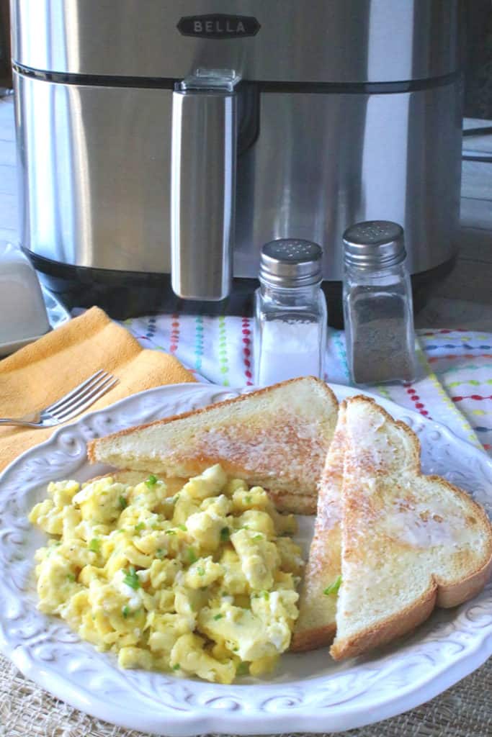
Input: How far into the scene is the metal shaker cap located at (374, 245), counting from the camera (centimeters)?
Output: About 84.7 cm
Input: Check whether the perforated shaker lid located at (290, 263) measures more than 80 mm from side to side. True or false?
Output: False
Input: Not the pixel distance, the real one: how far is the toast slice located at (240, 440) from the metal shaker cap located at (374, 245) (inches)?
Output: About 6.2 in
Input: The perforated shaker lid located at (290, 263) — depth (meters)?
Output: About 0.835 m
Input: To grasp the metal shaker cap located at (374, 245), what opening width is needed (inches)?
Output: About 1.4 in
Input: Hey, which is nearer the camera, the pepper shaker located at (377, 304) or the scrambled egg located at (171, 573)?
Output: The scrambled egg
